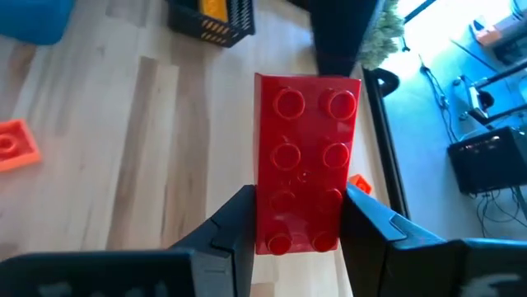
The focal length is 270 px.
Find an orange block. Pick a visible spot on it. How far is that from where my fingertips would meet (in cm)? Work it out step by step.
Where the fingertips would meet: at (294, 194), depth ~ 10.9 cm
Orange block: at (19, 149), depth ~ 20.6 cm
Forward = object depth - fingertip depth = 20.6 - 10.9 = 9.7 cm
Right of the fingertips ~ -20.5 cm
Down from the fingertips ~ -1.7 cm
Straight-line distance = sqrt(forward**2 + right**2 + down**2) = sqrt(9.7**2 + (-20.5)**2 + (-1.7)**2) = 22.7 cm
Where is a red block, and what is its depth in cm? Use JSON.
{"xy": [305, 104], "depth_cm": 7.8}
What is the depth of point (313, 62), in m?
0.481
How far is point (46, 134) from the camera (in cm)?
23.5
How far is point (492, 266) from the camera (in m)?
0.037
